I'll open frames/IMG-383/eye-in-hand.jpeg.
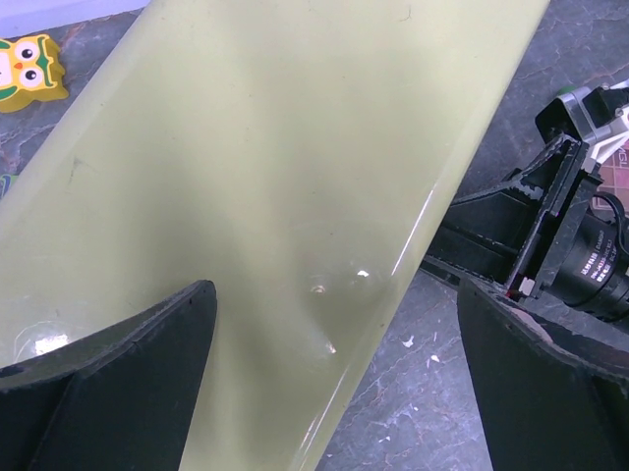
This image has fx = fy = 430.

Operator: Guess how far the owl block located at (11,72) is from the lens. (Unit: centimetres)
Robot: 34.6 centimetres
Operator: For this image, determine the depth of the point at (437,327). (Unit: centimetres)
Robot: 34.4 centimetres
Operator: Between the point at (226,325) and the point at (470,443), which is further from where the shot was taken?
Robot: The point at (470,443)
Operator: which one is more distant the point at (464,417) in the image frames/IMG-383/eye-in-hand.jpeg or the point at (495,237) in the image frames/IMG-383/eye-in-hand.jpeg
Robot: The point at (464,417) in the image frames/IMG-383/eye-in-hand.jpeg
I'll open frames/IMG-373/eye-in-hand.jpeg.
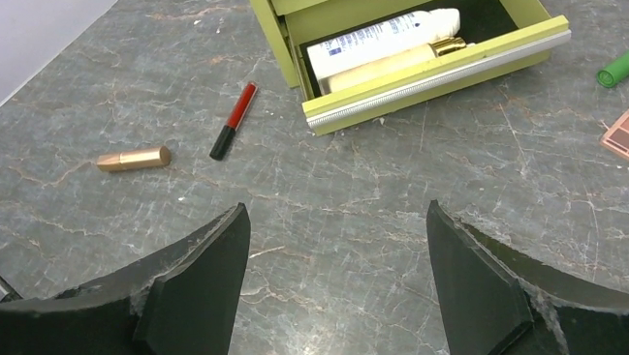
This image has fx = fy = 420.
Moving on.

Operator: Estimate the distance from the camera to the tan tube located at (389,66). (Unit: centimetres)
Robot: 39.0 centimetres
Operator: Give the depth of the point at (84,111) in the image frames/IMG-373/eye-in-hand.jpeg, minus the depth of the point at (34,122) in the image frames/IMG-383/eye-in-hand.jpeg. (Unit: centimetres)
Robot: 19.9 centimetres
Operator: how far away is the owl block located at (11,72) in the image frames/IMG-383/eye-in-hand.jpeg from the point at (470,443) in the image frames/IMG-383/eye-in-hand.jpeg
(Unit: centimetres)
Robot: 46.8 centimetres
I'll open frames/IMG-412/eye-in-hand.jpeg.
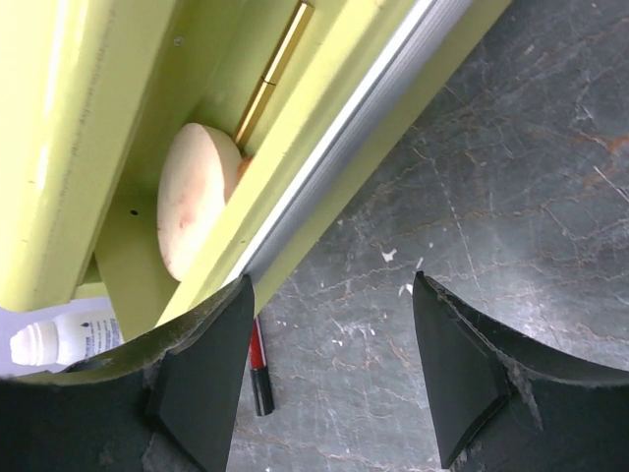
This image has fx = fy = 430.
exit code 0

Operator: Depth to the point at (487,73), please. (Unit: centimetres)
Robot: 21.6 centimetres
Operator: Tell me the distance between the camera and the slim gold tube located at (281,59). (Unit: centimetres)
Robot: 22.7 centimetres
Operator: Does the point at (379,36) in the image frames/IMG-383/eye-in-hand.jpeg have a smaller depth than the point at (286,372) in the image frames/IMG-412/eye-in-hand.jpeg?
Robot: Yep
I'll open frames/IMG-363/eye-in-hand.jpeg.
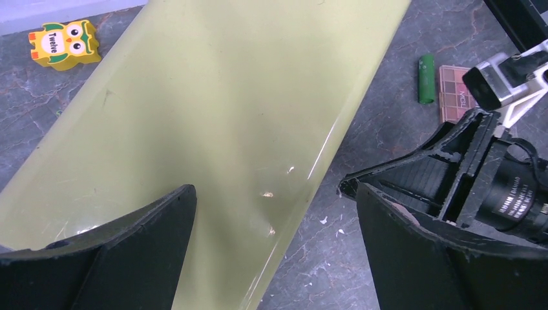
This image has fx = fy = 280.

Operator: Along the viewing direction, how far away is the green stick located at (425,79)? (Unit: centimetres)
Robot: 38.0 centimetres
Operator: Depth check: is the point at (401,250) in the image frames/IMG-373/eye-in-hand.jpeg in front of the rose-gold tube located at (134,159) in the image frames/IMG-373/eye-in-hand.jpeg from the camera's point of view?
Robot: Yep
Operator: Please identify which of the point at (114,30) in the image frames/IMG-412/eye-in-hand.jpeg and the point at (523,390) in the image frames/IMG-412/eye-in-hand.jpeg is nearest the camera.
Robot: The point at (523,390) in the image frames/IMG-412/eye-in-hand.jpeg
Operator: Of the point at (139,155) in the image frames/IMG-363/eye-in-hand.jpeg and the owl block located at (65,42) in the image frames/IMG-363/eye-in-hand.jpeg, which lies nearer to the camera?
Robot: The point at (139,155) in the image frames/IMG-363/eye-in-hand.jpeg
